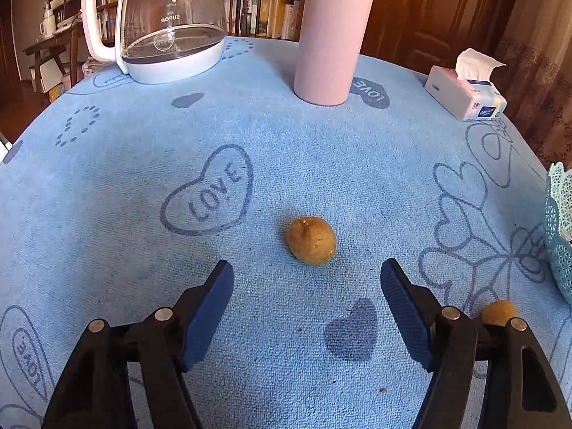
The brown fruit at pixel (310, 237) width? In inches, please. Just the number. 1.0
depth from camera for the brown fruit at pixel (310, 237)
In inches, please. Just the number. 5.1
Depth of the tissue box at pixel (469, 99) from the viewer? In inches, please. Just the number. 11.0
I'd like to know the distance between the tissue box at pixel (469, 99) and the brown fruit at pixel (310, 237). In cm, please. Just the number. 30.8
